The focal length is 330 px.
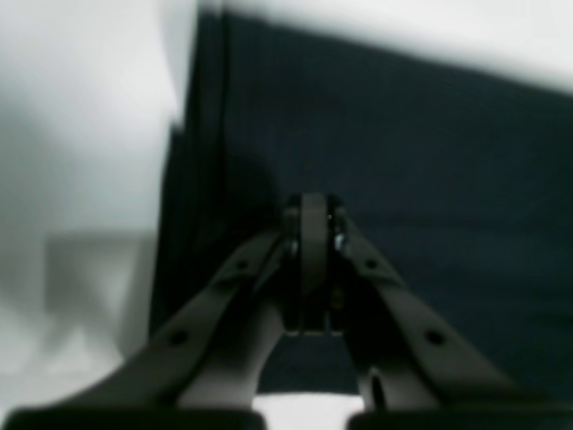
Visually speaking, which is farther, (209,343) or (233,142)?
(233,142)

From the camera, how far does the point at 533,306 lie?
159 millimetres

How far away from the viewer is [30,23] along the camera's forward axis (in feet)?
0.463

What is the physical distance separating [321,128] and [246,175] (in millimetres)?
40

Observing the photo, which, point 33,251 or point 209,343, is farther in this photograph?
point 33,251

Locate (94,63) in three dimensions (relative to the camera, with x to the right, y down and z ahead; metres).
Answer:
(-0.082, -0.065, 0.145)

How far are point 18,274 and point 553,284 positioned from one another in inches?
10.24

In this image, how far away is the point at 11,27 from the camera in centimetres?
14.1

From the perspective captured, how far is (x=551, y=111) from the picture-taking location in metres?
0.161

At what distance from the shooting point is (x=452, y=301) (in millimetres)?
156

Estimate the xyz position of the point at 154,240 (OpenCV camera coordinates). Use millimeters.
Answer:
(-60, 12, 153)

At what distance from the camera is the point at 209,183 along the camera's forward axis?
0.468 ft

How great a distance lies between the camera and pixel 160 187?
0.500 ft

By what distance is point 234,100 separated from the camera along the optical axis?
150 millimetres

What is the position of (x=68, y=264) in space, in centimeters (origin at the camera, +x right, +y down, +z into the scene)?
(-9.8, 2.2, 15.3)

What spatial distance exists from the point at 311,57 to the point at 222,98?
4.5 cm

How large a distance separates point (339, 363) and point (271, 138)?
0.350 feet

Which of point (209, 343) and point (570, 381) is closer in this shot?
point (209, 343)

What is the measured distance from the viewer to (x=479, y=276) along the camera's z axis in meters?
0.156

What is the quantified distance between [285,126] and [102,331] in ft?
0.414

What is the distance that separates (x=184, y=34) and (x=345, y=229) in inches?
4.55
